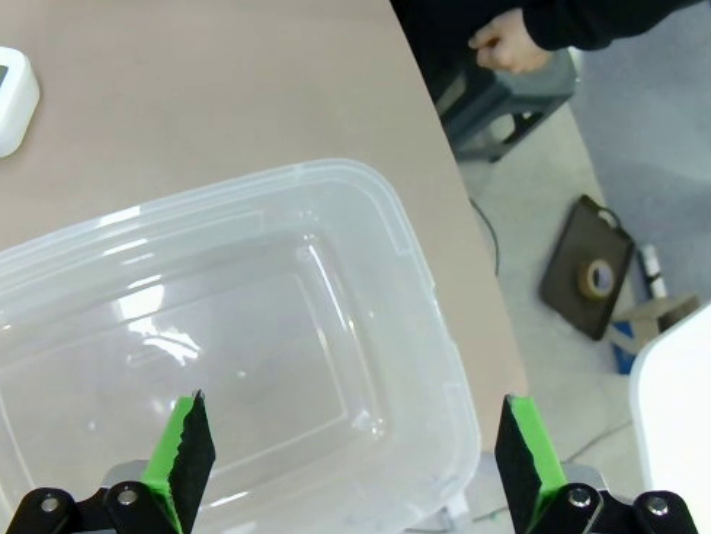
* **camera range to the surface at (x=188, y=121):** 14.3 in
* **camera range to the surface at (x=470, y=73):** 40.8 in
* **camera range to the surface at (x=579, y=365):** 58.9 in
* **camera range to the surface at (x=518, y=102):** 42.1 in
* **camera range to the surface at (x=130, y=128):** 13.8 in
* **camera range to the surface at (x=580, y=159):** 63.3 in
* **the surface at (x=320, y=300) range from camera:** 14.7 in
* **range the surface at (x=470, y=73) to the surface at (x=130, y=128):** 33.6 in
